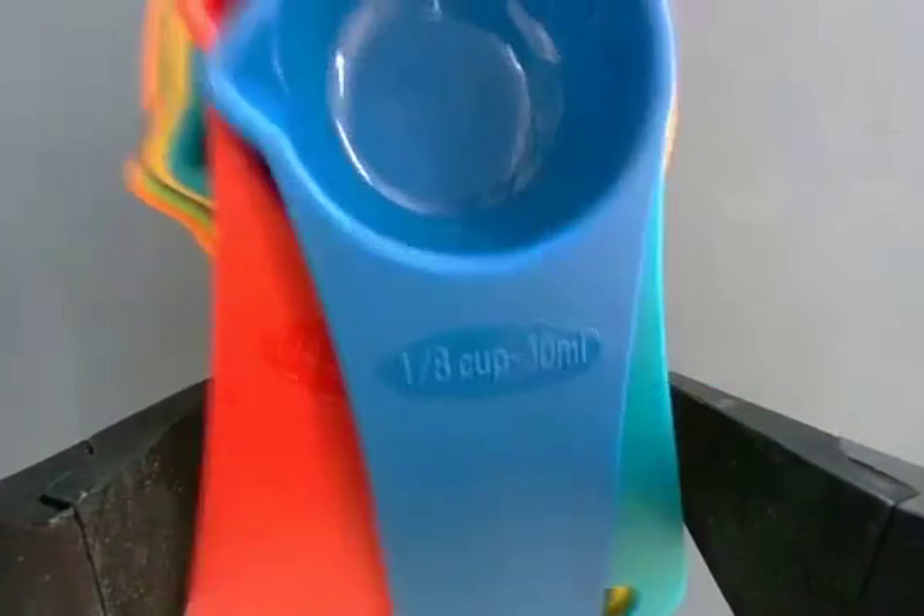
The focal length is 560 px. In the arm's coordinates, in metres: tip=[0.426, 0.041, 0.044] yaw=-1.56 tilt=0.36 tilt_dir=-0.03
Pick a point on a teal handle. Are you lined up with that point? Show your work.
Teal handle: at (656, 512)
Where the gripper would land: (459, 404)
Offset right in the image ~ 0.030 m
Offset up in the image ~ -0.014 m
Image right, in the arm's axes = (cos(yaw), sin(yaw)) = (cos(-1.56), sin(-1.56)) = (0.011, -1.000)
Image up, in the arm's axes = (-sin(yaw), cos(yaw)) = (1.000, 0.011)
Move = offset right * image right + offset up * image up = 0.030 * (0.011, -1.000) + (-0.014) * (1.000, 0.011) = (-0.014, -0.030) m
Target = tip + move = (0.426, 0.041) + (-0.014, -0.030) = (0.412, 0.011) m
Length of the move = sqrt((-0.014)**2 + (-0.030)**2) = 0.033 m
Lined up (within 0.02 m)? 0.033 >= 0.02, so no
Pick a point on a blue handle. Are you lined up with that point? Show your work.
Blue handle: at (493, 370)
Where the gripper would land: (459, 404)
Offset right in the image ~ 0.001 m
Offset up in the image ~ 0.010 m
Image right, in the arm's axes = (cos(yaw), sin(yaw)) = (cos(-1.56), sin(-1.56)) = (0.011, -1.000)
Image up, in the arm's axes = (-sin(yaw), cos(yaw)) = (1.000, 0.011)
Move = offset right * image right + offset up * image up = 0.001 * (0.011, -1.000) + 0.010 * (1.000, 0.011) = (0.010, -0.001) m
Target = tip + move = (0.426, 0.041) + (0.010, -0.001) = (0.436, 0.040) m
Length of the move = sqrt(0.010**2 + (-0.001)**2) = 0.010 m
Lined up (within 0.02 m)? 0.010 < 0.02, so yes
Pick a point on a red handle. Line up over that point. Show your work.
Red handle: at (254, 497)
Where the gripper would land: (459, 404)
Offset right in the image ~ -0.033 m
Offset up in the image ~ -0.010 m
Image right, in the arm's axes = (cos(yaw), sin(yaw)) = (cos(-1.56), sin(-1.56)) = (0.011, -1.000)
Image up, in the arm's axes = (-sin(yaw), cos(yaw)) = (1.000, 0.011)
Move = offset right * image right + offset up * image up = -0.033 * (0.011, -1.000) + (-0.010) * (1.000, 0.011) = (-0.010, 0.033) m
Target = tip + move = (0.426, 0.041) + (-0.010, 0.033) = (0.416, 0.074) m
Length of the move = sqrt((-0.010)**2 + 0.033**2) = 0.034 m
Already lined up (within 0.02 m)? 0.034 >= 0.02, so no
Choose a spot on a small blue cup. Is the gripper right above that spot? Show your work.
Small blue cup: at (433, 94)
Where the gripper would land: (459, 404)
Offset right in the image ~ -0.006 m
Offset up in the image ~ 0.050 m
Image right, in the arm's axes = (cos(yaw), sin(yaw)) = (cos(-1.56), sin(-1.56)) = (0.011, -1.000)
Image up, in the arm's axes = (-sin(yaw), cos(yaw)) = (1.000, 0.011)
Move = offset right * image right + offset up * image up = -0.006 * (0.011, -1.000) + 0.050 * (1.000, 0.011) = (0.050, 0.007) m
Target = tip + move = (0.426, 0.041) + (0.050, 0.007) = (0.476, 0.048) m
Length of the move = sqrt(0.050**2 + 0.007**2) = 0.050 m
Lined up (within 0.02 m)? 0.050 >= 0.02, so no
